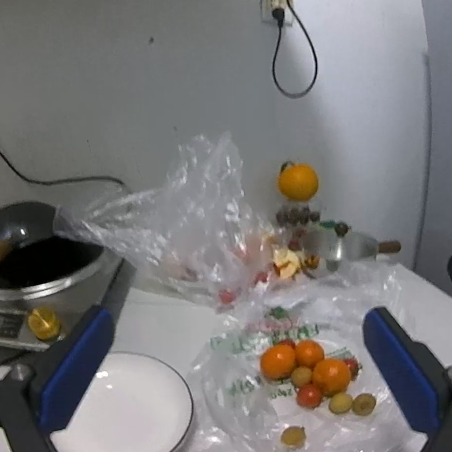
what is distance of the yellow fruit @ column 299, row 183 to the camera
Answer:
26.8 in.
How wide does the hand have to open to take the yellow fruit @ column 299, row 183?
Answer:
3.8 in.
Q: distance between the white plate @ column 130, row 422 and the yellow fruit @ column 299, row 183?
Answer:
23.0 in.
